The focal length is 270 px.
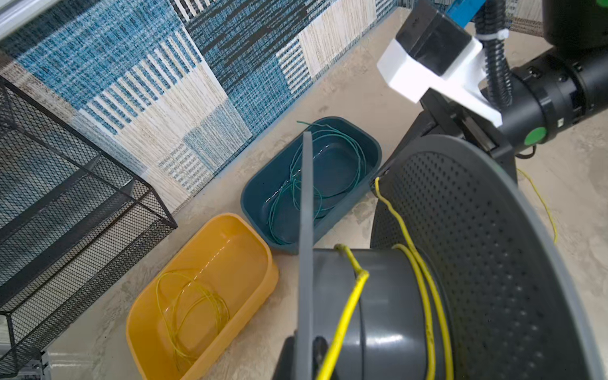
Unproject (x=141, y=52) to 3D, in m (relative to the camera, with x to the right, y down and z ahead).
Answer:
(-0.266, -0.211, 0.454)

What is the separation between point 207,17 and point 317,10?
265 millimetres

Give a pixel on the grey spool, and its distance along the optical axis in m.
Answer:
(388, 341), 0.114 m

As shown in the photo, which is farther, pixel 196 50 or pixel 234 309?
pixel 196 50

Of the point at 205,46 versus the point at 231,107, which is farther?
the point at 231,107

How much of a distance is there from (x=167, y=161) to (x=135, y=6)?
9.95 inches

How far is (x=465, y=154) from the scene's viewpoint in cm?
11.2

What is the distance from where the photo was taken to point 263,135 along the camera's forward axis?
2.204ft

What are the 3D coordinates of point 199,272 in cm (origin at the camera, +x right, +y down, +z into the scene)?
(-19.5, 14.5, 50.2)

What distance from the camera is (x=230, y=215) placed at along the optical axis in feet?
1.548

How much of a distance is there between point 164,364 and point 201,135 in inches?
15.91

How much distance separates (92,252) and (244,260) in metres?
0.307

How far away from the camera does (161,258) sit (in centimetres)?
55.6

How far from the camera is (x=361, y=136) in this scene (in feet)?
1.573

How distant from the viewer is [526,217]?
0.081 meters

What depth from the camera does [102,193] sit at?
509mm

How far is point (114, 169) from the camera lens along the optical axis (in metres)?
0.474

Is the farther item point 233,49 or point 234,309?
point 233,49
